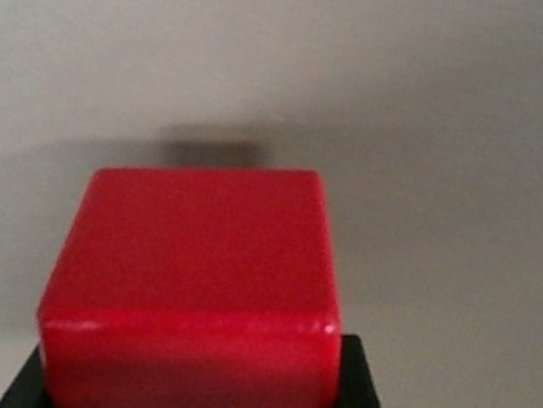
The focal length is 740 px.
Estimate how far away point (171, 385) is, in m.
0.130
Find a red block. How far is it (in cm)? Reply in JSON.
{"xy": [188, 315], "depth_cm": 12.6}
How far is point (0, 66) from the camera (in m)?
0.184
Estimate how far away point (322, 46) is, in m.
0.178
